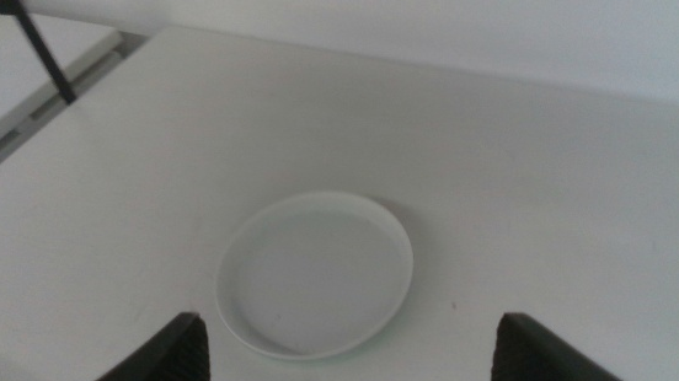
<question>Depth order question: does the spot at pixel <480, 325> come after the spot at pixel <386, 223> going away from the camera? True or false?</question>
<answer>False.</answer>
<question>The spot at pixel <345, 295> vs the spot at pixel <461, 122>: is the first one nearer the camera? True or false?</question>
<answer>True.</answer>
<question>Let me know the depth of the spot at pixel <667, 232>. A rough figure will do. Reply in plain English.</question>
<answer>Roughly 20 inches from the viewpoint.</answer>
